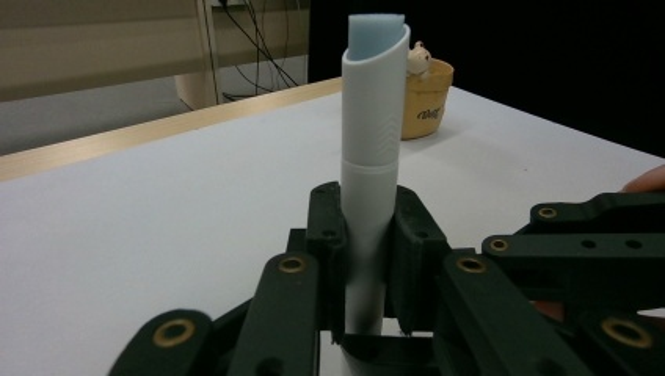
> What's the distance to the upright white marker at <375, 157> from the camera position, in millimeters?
Maybe 79 millimeters.
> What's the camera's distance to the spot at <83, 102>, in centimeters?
Close to 200.5 centimeters.
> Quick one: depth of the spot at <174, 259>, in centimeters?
It's roughly 24.1 centimeters from the lens.
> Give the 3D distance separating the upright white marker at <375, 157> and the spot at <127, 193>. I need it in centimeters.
Around 28.8 centimeters, point to point.
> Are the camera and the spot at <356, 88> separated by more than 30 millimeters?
Yes
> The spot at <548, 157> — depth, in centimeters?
Approximately 39.4 centimeters.
